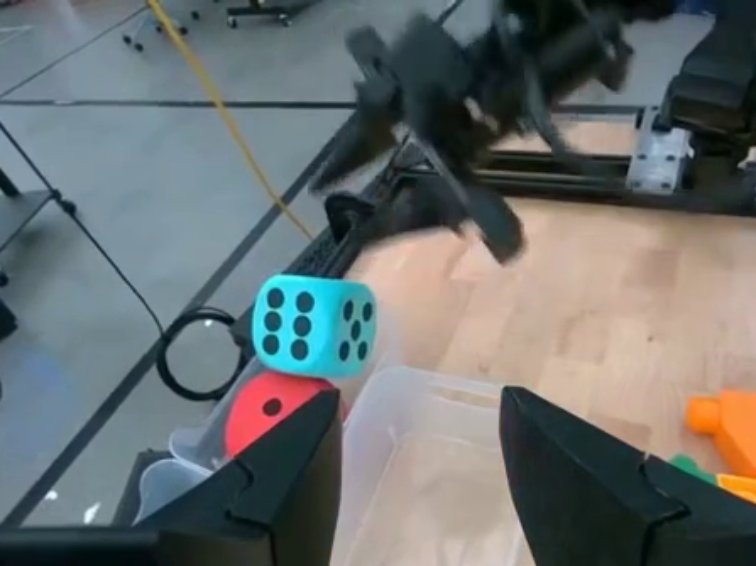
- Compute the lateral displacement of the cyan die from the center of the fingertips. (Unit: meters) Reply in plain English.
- Close to 0.054 meters left.
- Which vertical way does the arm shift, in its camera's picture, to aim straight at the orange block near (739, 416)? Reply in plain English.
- Go down to aim at the orange block near (739, 416).
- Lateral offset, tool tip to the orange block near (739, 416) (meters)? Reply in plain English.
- For the orange block near (739, 416): 0.261 meters right.
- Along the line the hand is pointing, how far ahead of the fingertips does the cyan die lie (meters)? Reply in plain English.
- About 0.336 meters.
